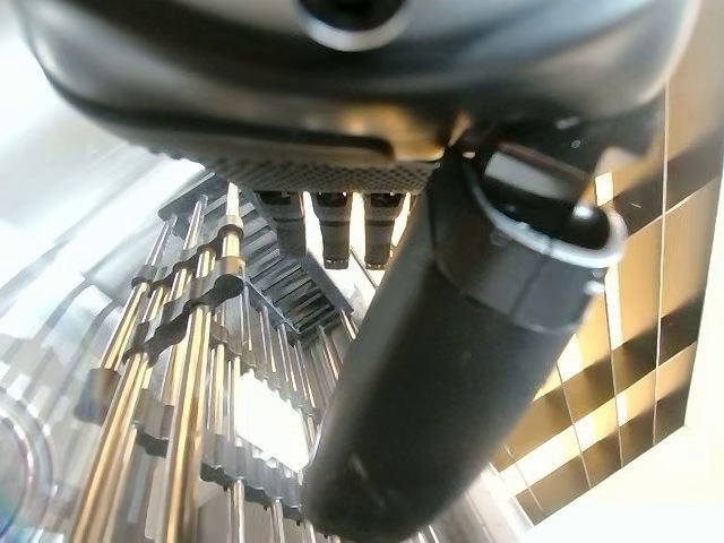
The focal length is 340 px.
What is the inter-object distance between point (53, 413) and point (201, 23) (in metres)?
0.30

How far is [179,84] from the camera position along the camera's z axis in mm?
46

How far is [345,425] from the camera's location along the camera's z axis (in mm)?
72

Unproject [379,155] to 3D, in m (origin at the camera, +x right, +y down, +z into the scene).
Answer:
(0.000, -0.022, 0.059)

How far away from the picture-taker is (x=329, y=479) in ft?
0.25

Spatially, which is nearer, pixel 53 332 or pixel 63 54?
pixel 63 54

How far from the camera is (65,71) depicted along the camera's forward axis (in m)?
0.04

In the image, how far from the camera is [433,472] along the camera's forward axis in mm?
67

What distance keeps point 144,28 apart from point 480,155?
0.153 ft

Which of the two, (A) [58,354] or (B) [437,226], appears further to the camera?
(A) [58,354]

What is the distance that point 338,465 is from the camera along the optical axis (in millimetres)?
75

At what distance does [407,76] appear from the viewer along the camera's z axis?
0.05 m

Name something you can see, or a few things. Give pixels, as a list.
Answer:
- metal dish rack [192,373]

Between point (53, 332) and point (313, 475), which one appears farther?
point (53, 332)

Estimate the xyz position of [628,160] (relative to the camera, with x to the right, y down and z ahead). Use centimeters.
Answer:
(4.4, -2.2, 6.0)

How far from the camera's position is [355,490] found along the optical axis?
0.07 m

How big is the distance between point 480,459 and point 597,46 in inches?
2.71
